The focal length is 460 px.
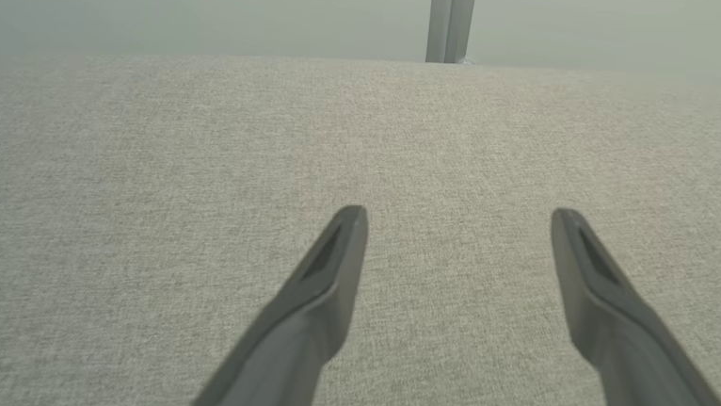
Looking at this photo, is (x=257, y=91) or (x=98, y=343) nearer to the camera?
(x=98, y=343)

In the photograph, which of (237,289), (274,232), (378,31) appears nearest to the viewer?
(237,289)

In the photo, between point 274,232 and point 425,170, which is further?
point 425,170

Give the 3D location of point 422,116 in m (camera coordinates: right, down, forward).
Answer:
(0.044, -0.061, 0.318)

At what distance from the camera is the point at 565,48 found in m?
0.75

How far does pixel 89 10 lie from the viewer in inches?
26.16

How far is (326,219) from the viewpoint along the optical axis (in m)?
0.23

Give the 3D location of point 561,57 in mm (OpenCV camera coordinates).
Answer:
(356, -261, 764)

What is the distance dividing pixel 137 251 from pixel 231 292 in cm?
4.9

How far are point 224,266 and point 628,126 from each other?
0.980 feet

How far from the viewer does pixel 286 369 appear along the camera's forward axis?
71 mm

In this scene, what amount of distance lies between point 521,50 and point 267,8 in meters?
0.41

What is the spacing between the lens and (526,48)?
0.75m

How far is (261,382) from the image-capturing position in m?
0.07

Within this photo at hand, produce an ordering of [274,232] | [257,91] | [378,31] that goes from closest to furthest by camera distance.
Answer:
[274,232] < [257,91] < [378,31]

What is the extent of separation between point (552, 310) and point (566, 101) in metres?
0.23

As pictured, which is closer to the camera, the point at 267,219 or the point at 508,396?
the point at 508,396

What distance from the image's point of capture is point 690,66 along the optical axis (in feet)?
2.58

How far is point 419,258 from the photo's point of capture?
8.46 inches

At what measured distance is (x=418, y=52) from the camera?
0.73 meters

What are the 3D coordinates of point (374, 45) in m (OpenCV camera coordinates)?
(0.023, -0.248, 0.722)

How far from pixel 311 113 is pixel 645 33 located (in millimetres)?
732

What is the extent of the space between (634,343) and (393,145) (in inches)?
9.10
